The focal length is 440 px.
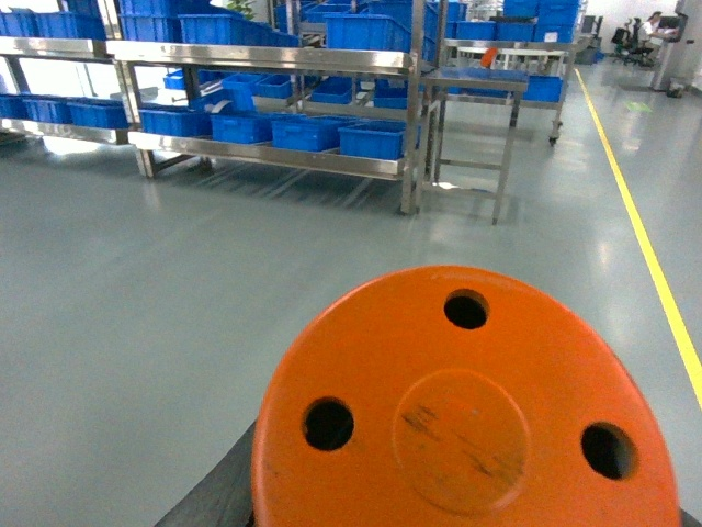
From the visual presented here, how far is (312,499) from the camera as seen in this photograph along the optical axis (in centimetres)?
6.9

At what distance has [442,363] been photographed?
0.262 ft

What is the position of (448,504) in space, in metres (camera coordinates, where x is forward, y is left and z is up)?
(0.067, -0.013, -0.035)

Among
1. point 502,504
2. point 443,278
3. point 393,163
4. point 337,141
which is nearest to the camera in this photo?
point 502,504

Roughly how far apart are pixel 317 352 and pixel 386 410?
0.016 meters

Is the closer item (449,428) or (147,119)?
(449,428)

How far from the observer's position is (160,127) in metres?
2.787

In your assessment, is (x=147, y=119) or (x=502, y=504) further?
(x=147, y=119)

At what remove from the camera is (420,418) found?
74 millimetres

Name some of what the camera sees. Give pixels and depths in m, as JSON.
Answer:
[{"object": "orange cap", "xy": [466, 417], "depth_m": 0.074}]

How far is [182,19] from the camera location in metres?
2.392

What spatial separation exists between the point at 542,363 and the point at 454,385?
17 millimetres

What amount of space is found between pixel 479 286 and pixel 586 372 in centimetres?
2.4

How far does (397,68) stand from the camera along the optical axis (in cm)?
213.4

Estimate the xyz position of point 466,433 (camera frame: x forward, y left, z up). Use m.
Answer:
(0.072, -0.017, -0.026)

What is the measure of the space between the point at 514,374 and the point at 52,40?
3.572m

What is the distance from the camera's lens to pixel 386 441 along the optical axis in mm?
73

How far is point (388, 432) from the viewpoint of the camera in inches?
2.90
